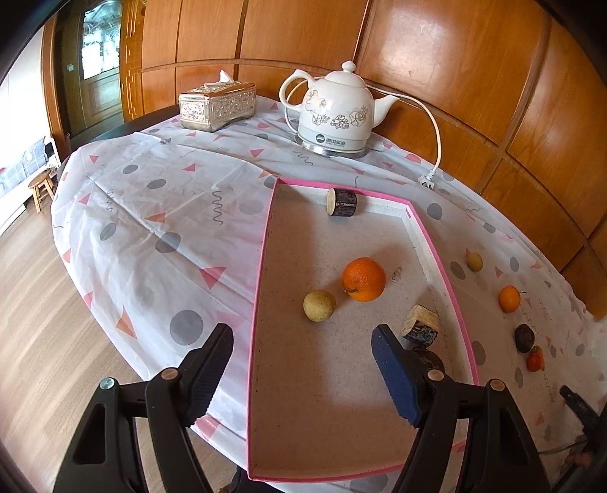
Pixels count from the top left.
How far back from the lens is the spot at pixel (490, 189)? 39.1 centimetres
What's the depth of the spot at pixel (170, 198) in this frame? 26.8 centimetres
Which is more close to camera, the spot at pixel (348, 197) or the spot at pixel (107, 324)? The spot at pixel (107, 324)
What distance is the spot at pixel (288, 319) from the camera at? 18.7 centimetres
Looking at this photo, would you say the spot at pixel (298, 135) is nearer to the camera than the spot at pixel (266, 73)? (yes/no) Yes
